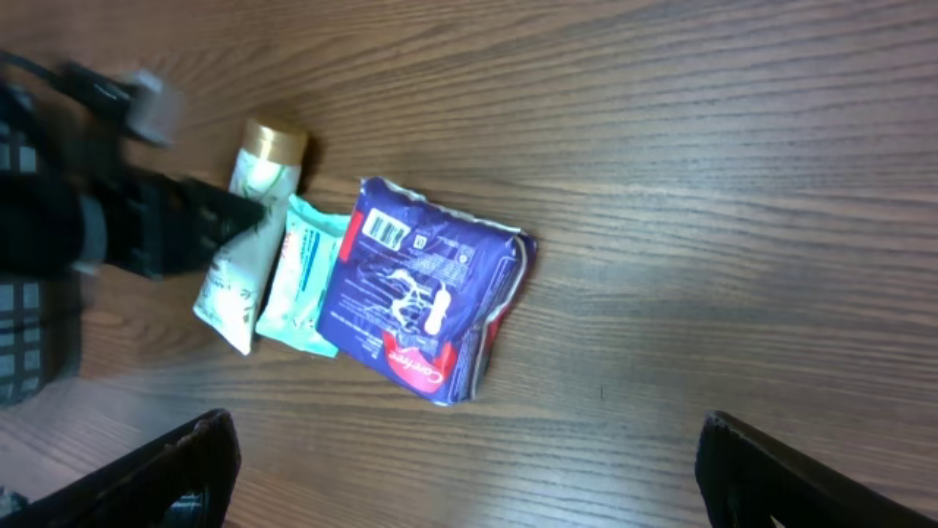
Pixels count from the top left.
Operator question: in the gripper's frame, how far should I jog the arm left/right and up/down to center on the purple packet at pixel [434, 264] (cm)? Go 2 cm left and 6 cm down.
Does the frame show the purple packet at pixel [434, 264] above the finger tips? Yes.
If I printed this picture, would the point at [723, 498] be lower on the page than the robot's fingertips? Yes.
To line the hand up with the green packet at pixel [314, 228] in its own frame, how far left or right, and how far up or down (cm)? Move the gripper 13 cm left and 7 cm down.
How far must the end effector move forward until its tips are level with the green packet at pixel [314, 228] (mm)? Looks like 295 mm.
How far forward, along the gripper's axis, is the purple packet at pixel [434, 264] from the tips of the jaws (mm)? 217 mm forward.
